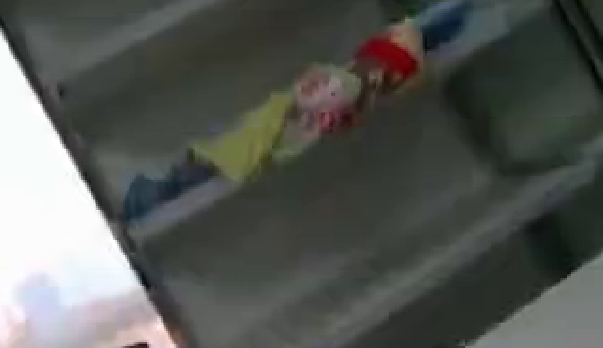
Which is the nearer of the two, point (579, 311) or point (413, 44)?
point (579, 311)

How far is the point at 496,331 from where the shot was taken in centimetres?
64.5

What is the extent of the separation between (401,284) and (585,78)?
548 mm

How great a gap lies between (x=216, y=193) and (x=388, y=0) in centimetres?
82.9

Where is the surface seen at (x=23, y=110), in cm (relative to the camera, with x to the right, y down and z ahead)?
(-74.9, -17.1, 162.2)

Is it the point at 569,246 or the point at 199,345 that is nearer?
the point at 199,345

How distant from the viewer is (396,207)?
1.616 m

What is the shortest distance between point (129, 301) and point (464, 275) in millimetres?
866

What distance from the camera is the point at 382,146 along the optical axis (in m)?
1.626

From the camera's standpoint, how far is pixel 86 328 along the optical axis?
1587 millimetres

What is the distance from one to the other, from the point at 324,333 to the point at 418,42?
23.64 inches

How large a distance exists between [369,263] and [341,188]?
0.209 m

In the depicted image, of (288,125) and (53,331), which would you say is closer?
(288,125)

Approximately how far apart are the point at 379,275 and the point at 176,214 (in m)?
0.482

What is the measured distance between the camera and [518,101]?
4.917ft

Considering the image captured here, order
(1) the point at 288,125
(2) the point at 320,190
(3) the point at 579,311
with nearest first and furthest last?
1. (3) the point at 579,311
2. (1) the point at 288,125
3. (2) the point at 320,190

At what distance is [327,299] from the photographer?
1.390 metres

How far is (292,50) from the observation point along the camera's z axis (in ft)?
5.352

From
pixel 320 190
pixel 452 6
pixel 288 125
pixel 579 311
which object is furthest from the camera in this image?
pixel 320 190

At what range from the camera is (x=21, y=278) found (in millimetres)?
1568

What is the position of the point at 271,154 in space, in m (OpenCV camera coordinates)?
(-0.059, -0.036, 1.164)

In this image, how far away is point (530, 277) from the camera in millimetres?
1649

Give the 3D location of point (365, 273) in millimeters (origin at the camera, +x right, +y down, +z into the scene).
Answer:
(143, 228, 1439)
